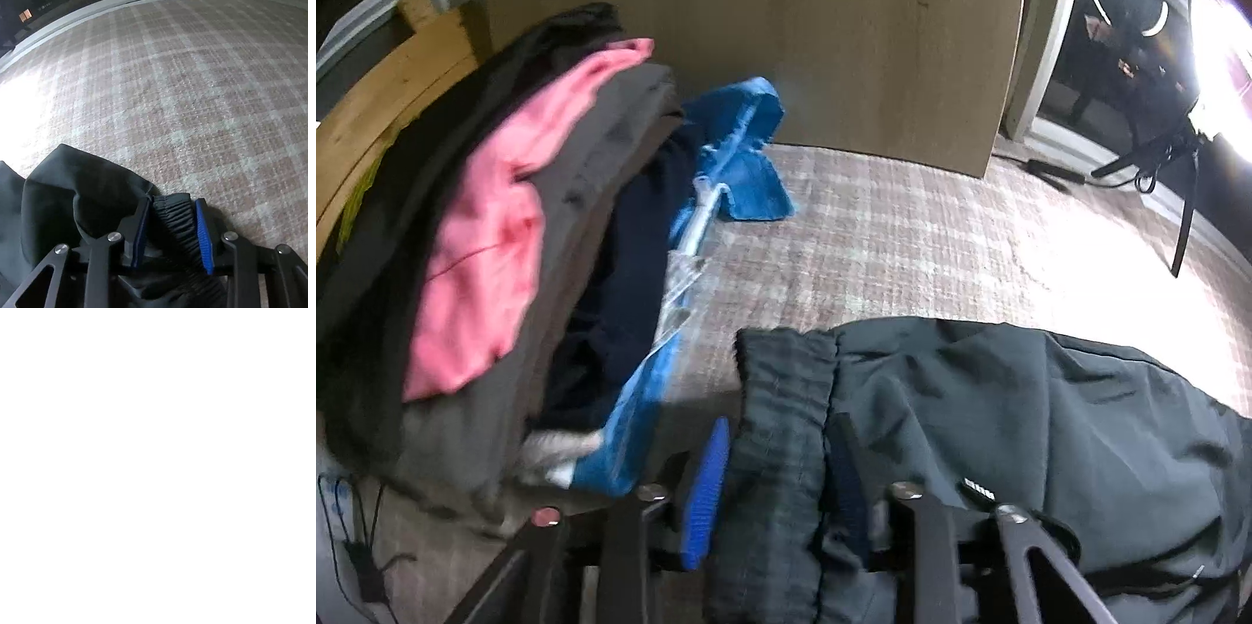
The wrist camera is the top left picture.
Input: Compute the depth of the point at (68, 129) in camera coordinates. Report lengths in mm. Roughly is fine. Leave out the unit.
Output: 172
Input: Tell me the distance from the viewpoint to the point at (275, 121). Report lengths in mm. Roughly is fine. Leave out the unit.
Output: 140
Input: Say which is more distant from the camera: the point at (288, 143) or the point at (235, 247).
Output: point at (288, 143)
Input: How far from the camera would you say the point at (265, 80) is in mm? Roughly is fine. Leave out the unit.
Output: 161
Input: What depth does the camera see the point at (180, 160) at in mm? Roughly is fine. Leave out the unit.
Output: 140
Input: How much distance separates the camera from the point at (142, 121) in mm? Roughly is fine. Leave out the unit.
Output: 161
